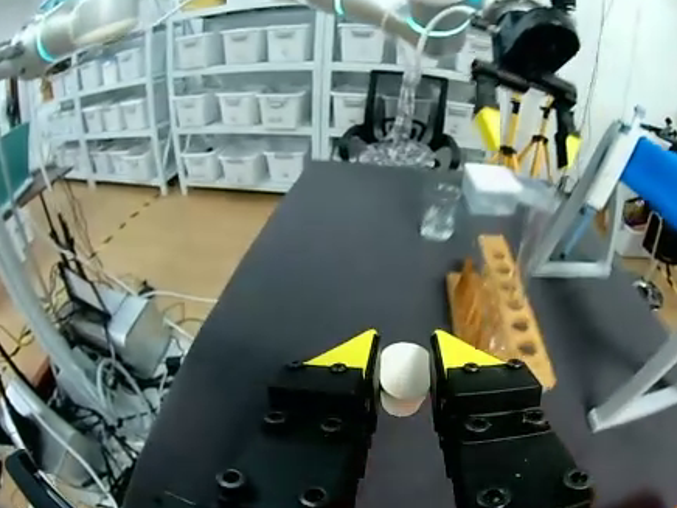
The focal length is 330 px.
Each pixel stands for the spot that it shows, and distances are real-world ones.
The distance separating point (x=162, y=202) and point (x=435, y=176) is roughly 89.0 in.
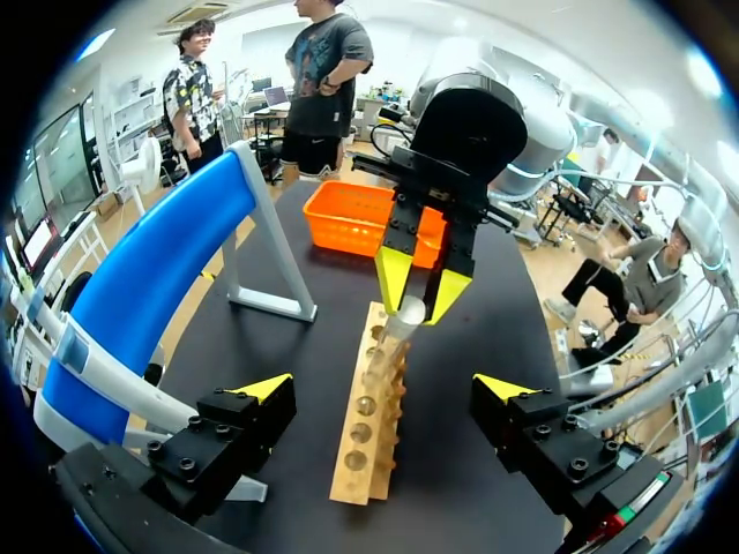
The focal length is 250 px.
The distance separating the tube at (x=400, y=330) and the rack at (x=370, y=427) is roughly 5.1 in.
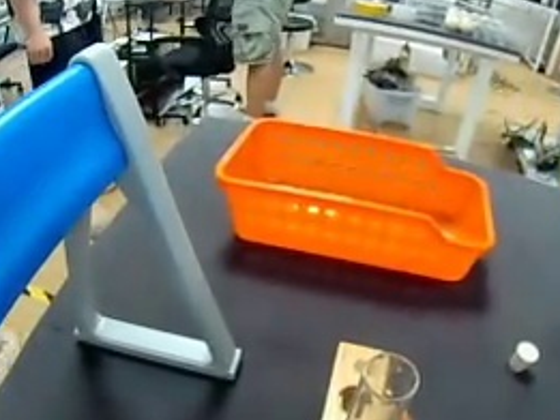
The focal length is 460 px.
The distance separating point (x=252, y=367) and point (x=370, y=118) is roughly 92.5 in.
